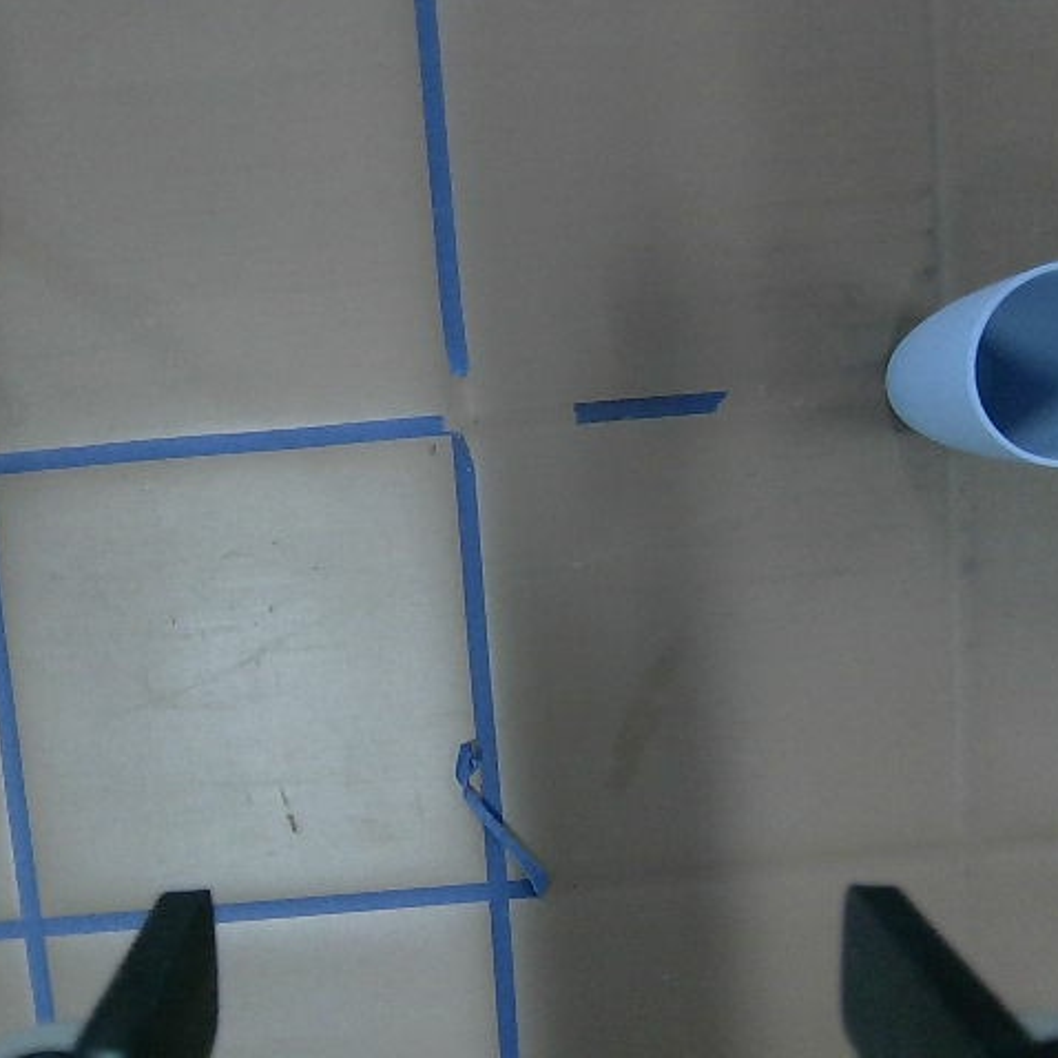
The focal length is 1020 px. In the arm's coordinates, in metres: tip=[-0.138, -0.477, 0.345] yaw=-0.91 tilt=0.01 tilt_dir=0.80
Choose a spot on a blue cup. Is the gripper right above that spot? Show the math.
Blue cup: pixel (1032, 370)
Where the gripper would land: (481, 578)
Gap right in the picture ≈ 0.252 m
Gap up in the picture ≈ 0.096 m
Picture right, in the arm's axes = (cos(yaw), sin(yaw)) = (cos(-0.91), sin(-0.91)) = (0.614, -0.790)
Picture up, in the arm's axes = (-sin(yaw), cos(yaw)) = (0.790, 0.614)
Move = gap right × picture right + gap up × picture up = 0.252 × (0.614, -0.790) + 0.096 × (0.790, 0.614) = (0.231, -0.140) m
Target = tip + move = (-0.138, -0.477) + (0.231, -0.140) = (0.093, -0.617) m
Length of the move = √(0.231² + (-0.140)²) = 0.270 m
Lined up (within 0.02 m)? 0.270 ≥ 0.02, so no
